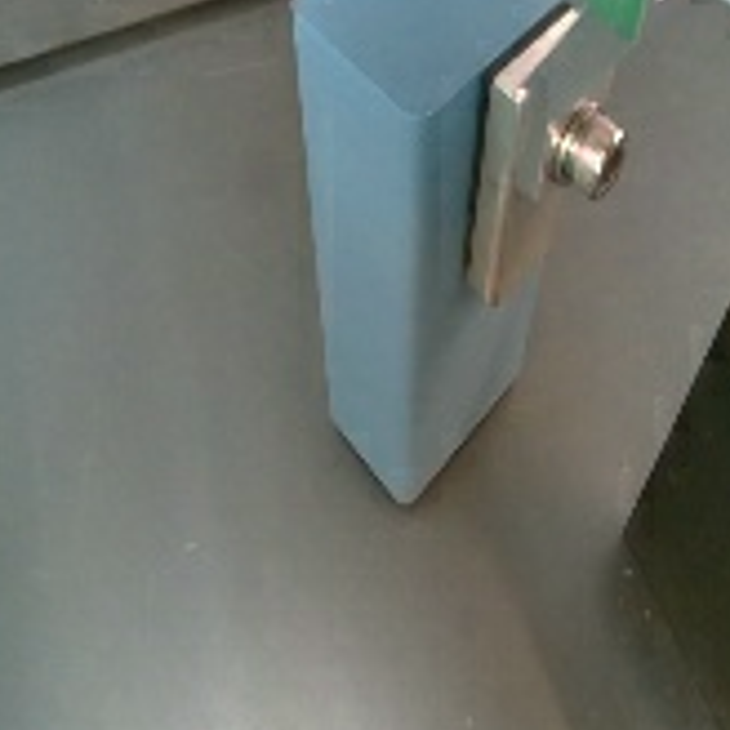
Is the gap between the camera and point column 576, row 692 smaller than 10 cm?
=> No.
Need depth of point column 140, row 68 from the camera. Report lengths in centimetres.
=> It's roughly 27.4 cm from the lens.
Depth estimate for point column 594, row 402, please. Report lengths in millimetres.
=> About 202 mm.
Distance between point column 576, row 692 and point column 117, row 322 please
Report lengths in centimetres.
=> Roughly 15.6 cm.
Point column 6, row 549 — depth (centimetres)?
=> Depth: 19.1 cm.
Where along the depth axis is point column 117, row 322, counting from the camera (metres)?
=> Point column 117, row 322 sits about 0.222 m away.
